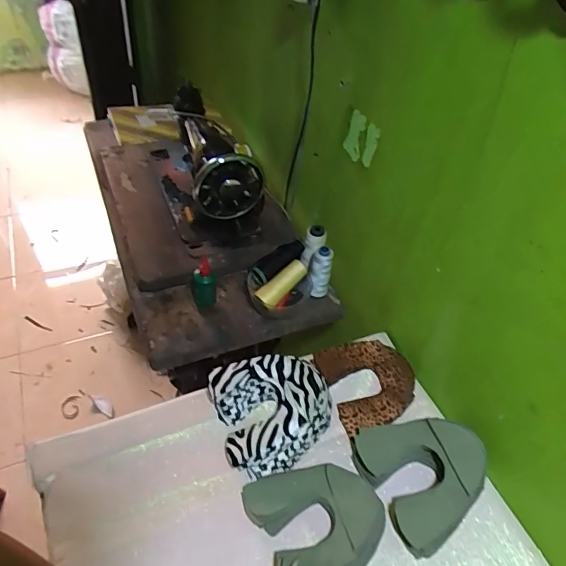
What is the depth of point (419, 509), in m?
0.644
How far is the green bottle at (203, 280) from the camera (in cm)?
87.4
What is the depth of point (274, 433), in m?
0.679
